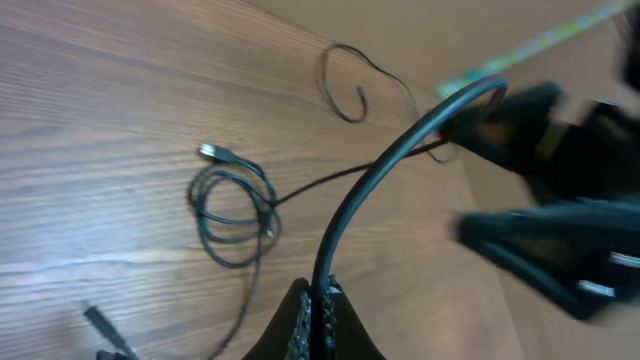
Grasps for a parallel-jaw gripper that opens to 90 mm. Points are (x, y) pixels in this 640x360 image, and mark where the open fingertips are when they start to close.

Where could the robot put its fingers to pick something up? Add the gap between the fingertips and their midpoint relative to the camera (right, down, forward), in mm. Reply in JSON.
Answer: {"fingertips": [[235, 186], [252, 159]], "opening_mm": 48, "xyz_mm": [-96, -10, 407]}

